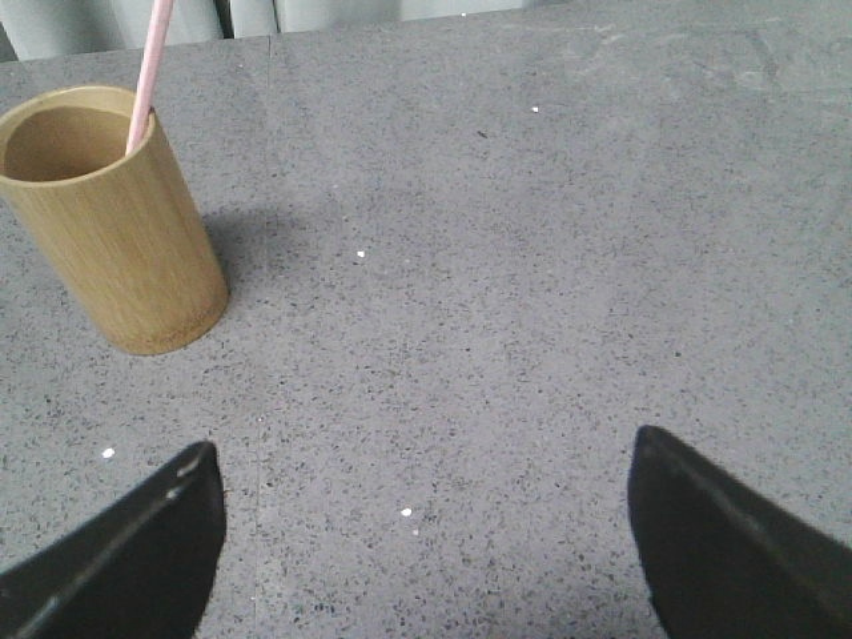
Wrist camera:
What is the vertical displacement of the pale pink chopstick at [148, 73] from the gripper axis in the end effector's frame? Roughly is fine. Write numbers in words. up by six centimetres
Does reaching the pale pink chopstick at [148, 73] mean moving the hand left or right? left
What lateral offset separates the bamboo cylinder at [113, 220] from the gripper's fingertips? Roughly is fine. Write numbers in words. left by fifteen centimetres
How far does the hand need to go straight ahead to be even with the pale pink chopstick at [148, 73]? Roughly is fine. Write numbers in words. twenty-two centimetres
